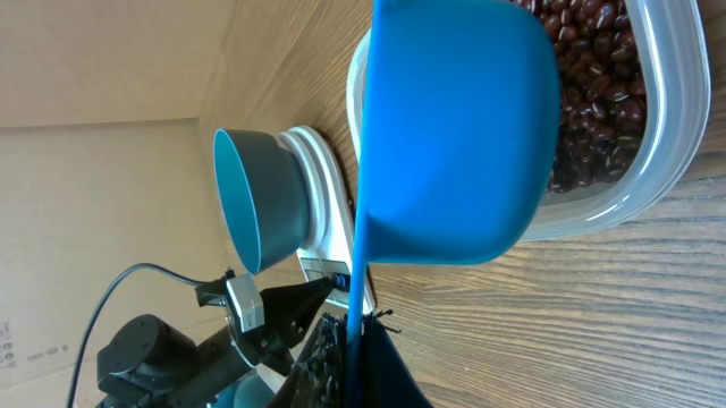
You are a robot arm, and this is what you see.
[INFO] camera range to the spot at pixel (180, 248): 1079 millimetres.
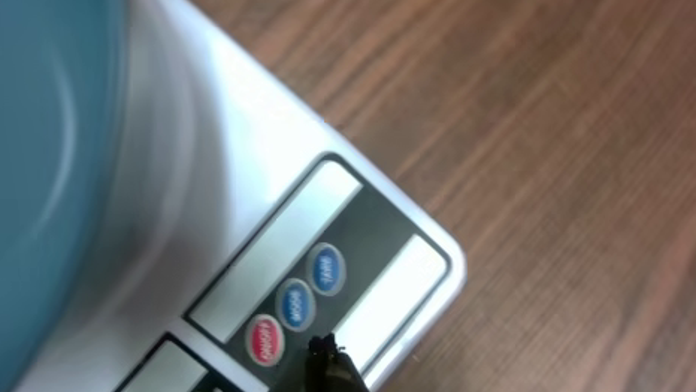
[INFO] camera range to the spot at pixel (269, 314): 147 millimetres.
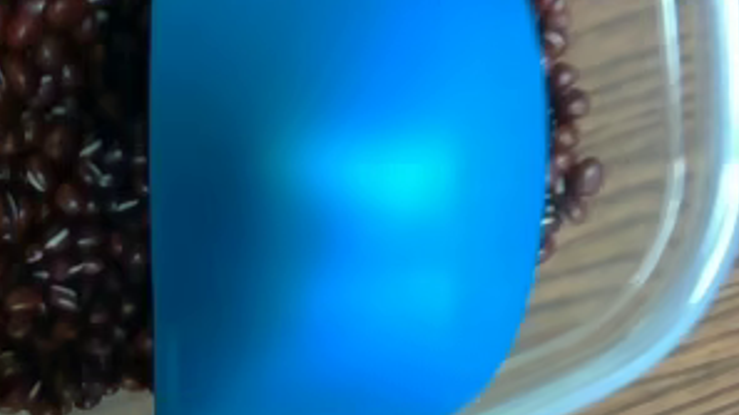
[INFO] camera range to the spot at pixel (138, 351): 148 millimetres.
